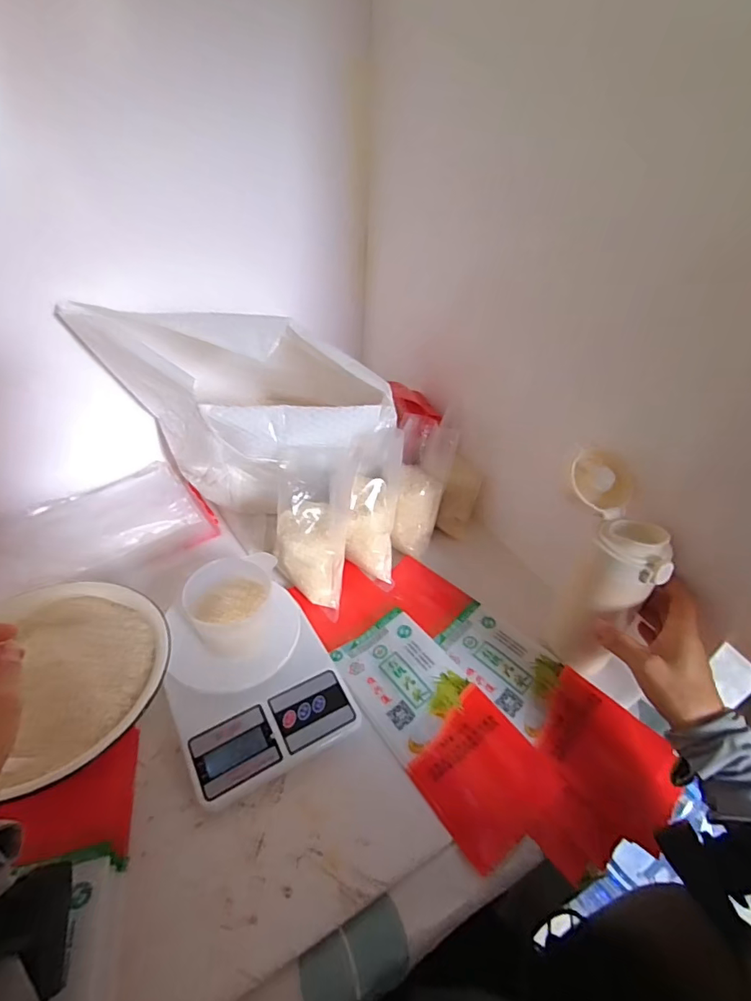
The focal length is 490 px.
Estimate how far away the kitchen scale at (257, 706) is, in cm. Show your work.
Edges: (175, 606), (270, 780)
Actual span ≈ 19.7 cm
Apparent span = √((270 - 175)² + (780 - 606)²) = 198 px
Depth = focal length · actual span / apparent span = 490 · 19.7 / 198 = 48.8 cm
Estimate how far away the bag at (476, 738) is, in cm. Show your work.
Edges: (347, 563), (525, 838)
Actual span ≈ 33.3 cm
Apparent span = √((525 - 347)² + (838 - 563)²) = 328 px
Depth = focal length · actual span / apparent span = 490 · 33.3 / 328 = 49.7 cm
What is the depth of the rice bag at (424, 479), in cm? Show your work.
Edges: (432, 425), (418, 559)
Actual span ≈ 17.3 cm
Apparent span = √((432 - 418)² + (559 - 425)²) = 135 px
Depth = focal length · actual span / apparent span = 490 · 17.3 / 135 = 62.8 cm
